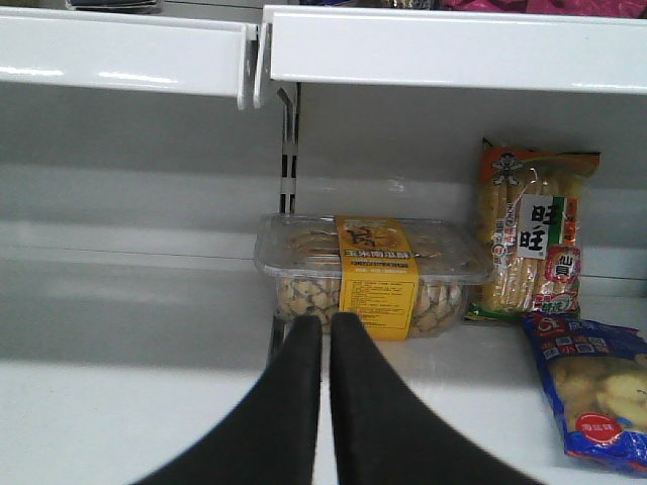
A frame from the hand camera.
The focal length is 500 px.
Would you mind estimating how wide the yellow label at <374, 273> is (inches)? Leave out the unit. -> 2.8
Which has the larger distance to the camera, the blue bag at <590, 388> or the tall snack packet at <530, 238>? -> tall snack packet
